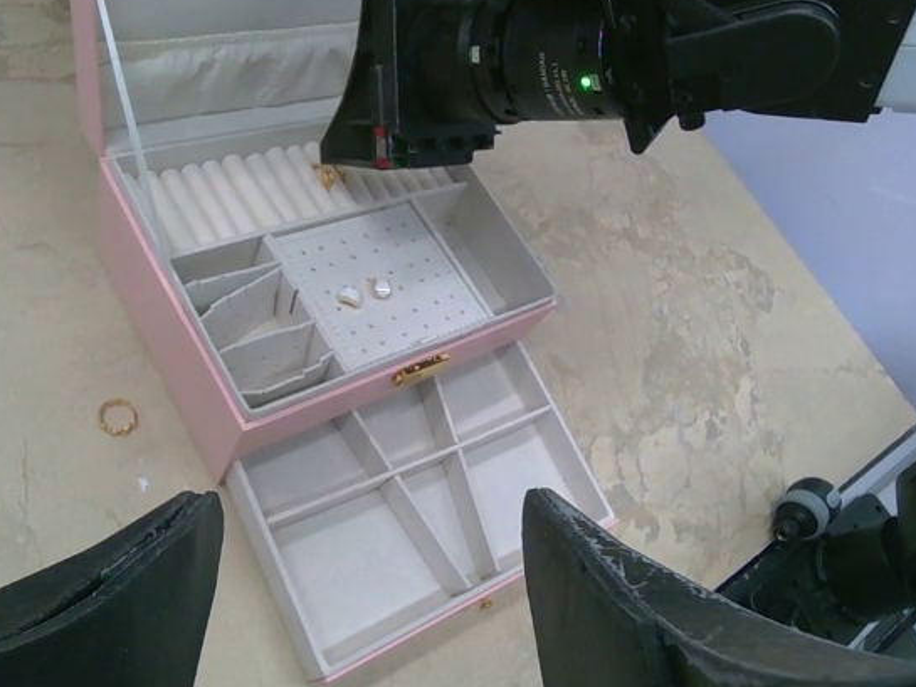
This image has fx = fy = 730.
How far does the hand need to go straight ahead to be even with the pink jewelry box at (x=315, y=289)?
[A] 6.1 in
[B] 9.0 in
B
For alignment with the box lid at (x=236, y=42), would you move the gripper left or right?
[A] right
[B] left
B
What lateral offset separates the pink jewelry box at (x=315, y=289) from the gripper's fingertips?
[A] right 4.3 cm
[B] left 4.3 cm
B
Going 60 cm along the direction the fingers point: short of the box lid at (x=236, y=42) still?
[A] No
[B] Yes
A
